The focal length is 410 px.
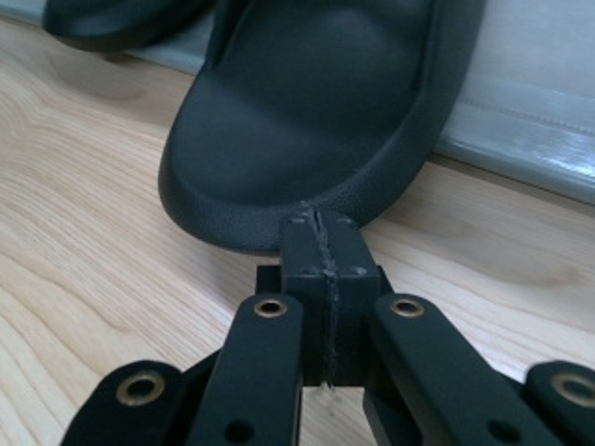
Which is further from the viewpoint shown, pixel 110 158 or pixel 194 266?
pixel 110 158

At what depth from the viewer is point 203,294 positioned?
14.8 centimetres

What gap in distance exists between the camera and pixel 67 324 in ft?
0.492

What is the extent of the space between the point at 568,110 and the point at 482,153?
0.040m

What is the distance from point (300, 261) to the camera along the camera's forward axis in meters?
0.079

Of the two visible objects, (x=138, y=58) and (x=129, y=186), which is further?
(x=138, y=58)

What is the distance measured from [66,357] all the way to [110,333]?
0.018m

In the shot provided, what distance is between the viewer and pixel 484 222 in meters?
0.145

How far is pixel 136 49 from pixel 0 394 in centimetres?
18.0

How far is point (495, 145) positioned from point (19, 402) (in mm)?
195

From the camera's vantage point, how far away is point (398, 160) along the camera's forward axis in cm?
10.1

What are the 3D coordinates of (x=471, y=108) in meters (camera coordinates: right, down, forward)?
(0.070, -0.046, 0.166)

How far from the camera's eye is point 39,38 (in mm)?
267

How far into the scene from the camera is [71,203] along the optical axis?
18.2cm

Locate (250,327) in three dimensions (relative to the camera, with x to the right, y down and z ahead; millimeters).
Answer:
(-8, 17, 66)

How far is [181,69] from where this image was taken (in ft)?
0.709

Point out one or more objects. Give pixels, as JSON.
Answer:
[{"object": "black slipper", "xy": [317, 103]}]

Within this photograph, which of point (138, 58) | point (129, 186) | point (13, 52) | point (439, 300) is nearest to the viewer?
point (439, 300)
